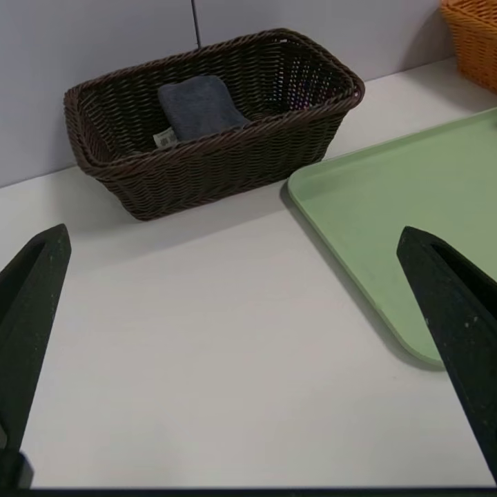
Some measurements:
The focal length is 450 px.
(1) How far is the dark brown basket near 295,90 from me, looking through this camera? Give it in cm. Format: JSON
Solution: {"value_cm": 55.5}
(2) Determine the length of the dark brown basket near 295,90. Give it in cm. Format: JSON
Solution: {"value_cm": 29.3}
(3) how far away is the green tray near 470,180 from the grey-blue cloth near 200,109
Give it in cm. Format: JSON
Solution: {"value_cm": 29.9}
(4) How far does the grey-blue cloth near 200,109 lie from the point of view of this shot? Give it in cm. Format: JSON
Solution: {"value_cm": 51.5}
